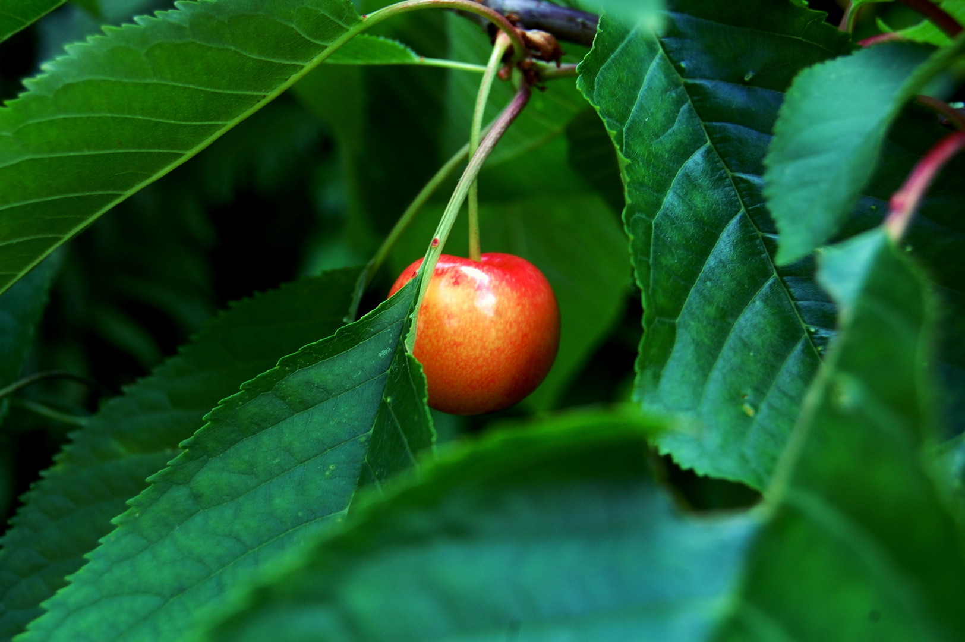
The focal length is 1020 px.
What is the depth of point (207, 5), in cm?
13.2
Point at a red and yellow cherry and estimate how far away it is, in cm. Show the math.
Pixel: (483, 331)
Endpoints: (474, 412), (493, 252)
Span in pixels = √((493 − 474)² + (412 − 252)²) = 161 px
True span ≈ 2.2 cm
Depth = focal length × true span / span in pixels = 1020 × 2.2 / 161 = 13.9 cm
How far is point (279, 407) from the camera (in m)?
0.131
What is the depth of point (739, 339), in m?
0.127
